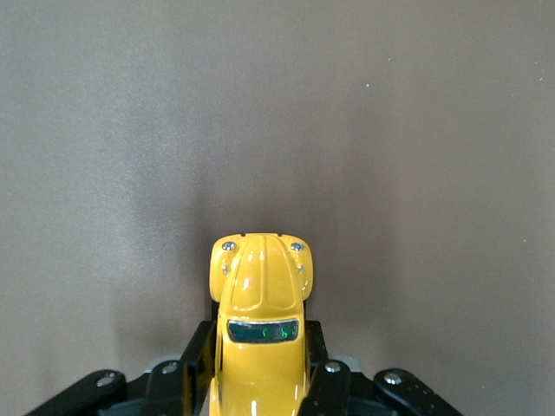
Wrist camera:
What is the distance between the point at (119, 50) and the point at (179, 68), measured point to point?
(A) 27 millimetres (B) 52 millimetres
A

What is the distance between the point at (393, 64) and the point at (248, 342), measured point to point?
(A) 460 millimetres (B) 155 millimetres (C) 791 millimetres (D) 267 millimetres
B

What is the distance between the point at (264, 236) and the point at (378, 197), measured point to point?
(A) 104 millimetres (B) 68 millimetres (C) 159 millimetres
B

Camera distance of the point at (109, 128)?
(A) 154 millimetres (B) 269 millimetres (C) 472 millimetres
A

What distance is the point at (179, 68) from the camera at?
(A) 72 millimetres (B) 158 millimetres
B

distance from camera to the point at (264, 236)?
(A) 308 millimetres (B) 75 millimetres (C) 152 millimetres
C

